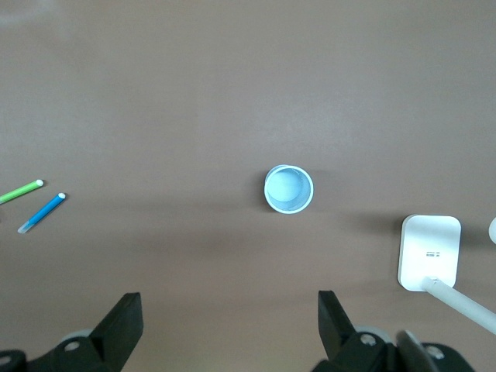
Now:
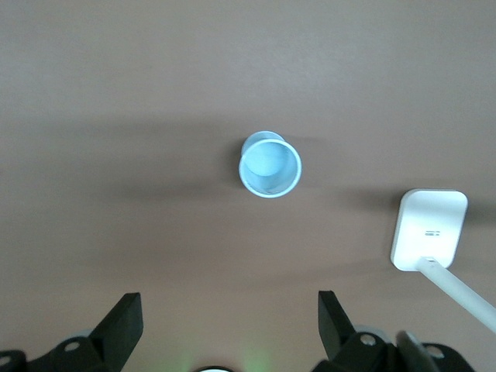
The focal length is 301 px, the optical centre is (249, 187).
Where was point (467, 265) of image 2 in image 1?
[470, 287]
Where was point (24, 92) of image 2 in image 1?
[100, 134]
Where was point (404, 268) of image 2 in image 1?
[411, 288]
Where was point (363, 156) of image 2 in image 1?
[365, 185]
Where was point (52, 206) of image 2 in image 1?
[107, 225]
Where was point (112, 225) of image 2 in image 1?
[154, 242]
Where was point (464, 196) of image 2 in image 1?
[457, 221]
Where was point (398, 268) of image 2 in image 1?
[406, 288]
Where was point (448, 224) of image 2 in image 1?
[446, 246]
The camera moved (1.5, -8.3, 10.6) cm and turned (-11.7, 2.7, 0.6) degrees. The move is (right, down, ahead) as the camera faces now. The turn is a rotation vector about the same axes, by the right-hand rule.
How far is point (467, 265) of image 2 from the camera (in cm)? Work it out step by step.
Same point in image 1: (470, 287)
Lens distortion: small
Without the rotation = (470, 287) rotated by (11.7, -2.7, -0.6) degrees = (441, 218)
Shift in y = 218 - 265 = -47 px
Pixels from centre = 218 - 187 = 31 px
Depth = (focal length * move down - pixels from centre * move ahead) / shift = (301 * (-8.3) - 31 * 10.6) / (-47) = (-2498.3 - 328.6) / (-47) = -2826.9 / (-47) = 60.1 cm
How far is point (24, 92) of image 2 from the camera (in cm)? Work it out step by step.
Same point in image 1: (100, 134)
Lens distortion: small
Without the rotation = (100, 134) rotated by (11.7, -2.7, -0.6) degrees = (71, 67)
Shift in x = 71 - 24 = 47 px
Pixels from centre = 71 - 249 = -178 px
Depth = (focal length * move right - pixels from centre * move ahead) / shift = (301 * 1.5 - (-178) * 10.6) / 47 = (451.5 - (-1886.8)) / 47 = 2338.3 / 47 = 49.8 cm
